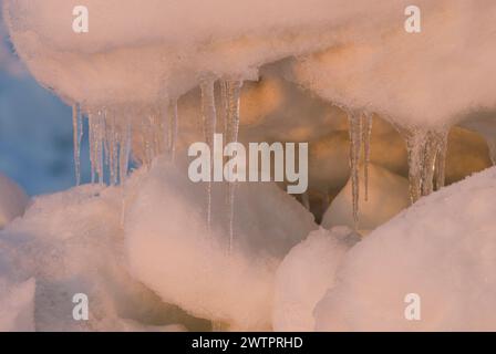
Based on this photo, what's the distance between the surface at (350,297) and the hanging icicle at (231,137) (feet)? roughly 0.9 feet
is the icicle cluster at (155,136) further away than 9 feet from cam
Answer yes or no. no
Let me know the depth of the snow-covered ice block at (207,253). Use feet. roughly 4.5 feet
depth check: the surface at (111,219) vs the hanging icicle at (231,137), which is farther the surface at (111,219)
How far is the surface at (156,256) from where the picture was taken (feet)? roughly 4.5 feet
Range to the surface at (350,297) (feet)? roughly 3.7 feet
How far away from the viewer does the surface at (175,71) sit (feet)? roughly 4.2 feet
